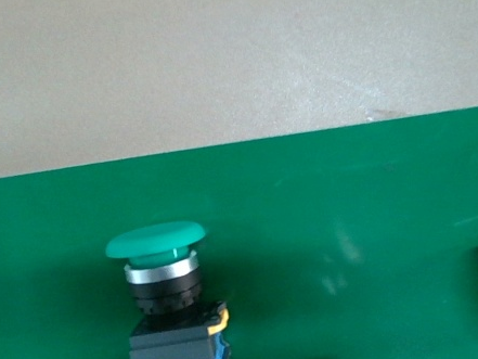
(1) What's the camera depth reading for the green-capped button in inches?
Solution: 6.4 in.
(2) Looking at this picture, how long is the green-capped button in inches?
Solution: 1.5 in.
